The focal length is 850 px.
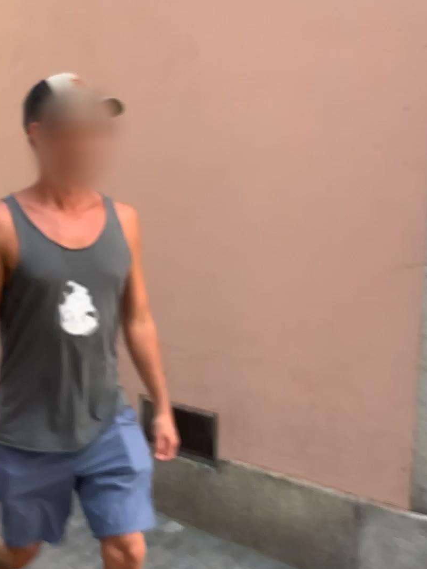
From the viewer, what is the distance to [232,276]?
132 inches

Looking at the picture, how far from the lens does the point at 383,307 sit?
293 cm

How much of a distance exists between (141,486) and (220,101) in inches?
62.6

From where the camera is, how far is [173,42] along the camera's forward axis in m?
3.46

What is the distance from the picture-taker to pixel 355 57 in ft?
9.56

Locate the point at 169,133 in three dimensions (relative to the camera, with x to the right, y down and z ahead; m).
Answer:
(-0.18, -0.61, 3.53)

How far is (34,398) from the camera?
7.58ft

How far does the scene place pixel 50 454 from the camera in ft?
7.60

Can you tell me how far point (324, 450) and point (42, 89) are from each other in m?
1.67

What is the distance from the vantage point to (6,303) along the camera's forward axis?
2.31 m

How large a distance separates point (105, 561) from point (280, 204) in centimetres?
146

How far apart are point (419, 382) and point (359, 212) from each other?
0.61m

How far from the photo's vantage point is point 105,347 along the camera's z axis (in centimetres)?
239

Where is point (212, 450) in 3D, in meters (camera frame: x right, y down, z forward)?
(0.00, 0.69, 3.52)

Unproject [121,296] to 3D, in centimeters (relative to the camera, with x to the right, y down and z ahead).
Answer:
(-26, 3, 247)

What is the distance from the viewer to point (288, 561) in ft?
10.8

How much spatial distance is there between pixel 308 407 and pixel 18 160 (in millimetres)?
2052
